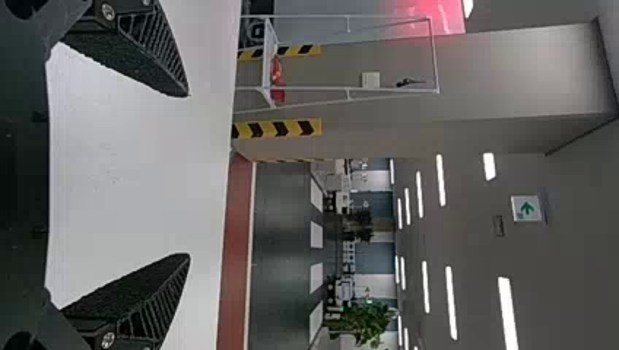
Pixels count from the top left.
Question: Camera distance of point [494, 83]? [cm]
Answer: Roughly 214.7 cm.

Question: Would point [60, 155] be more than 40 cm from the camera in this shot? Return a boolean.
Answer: false

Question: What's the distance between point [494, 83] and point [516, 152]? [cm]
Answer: The distance is about 87.7 cm.

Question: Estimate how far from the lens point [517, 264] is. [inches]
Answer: Approximately 130.7 in.

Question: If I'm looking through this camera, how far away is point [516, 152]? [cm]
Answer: I'd say 271.3 cm.

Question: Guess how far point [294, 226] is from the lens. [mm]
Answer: About 5160 mm from the camera.

